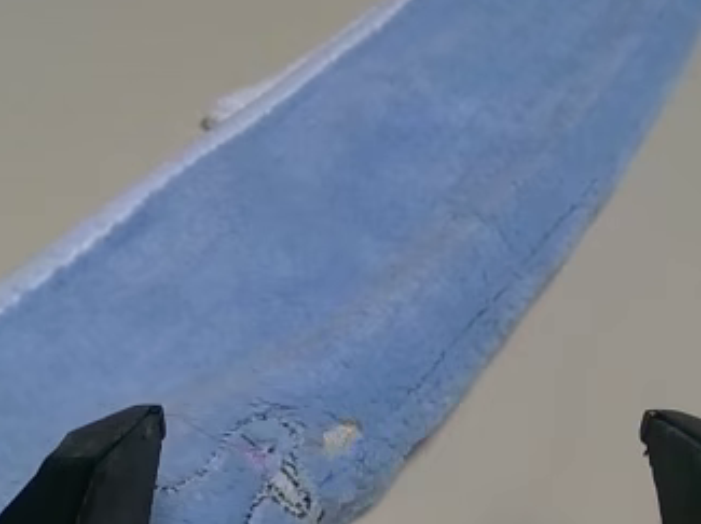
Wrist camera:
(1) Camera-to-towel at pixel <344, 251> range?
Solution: 0.214 m
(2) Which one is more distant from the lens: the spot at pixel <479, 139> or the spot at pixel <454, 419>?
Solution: the spot at pixel <479, 139>
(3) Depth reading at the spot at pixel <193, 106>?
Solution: 0.281 m
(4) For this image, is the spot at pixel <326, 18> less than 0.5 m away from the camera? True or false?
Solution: true
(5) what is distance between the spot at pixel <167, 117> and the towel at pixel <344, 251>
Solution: 0.096 m
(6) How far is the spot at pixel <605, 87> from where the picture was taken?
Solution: 0.272 m
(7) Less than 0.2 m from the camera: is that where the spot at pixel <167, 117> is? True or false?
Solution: false
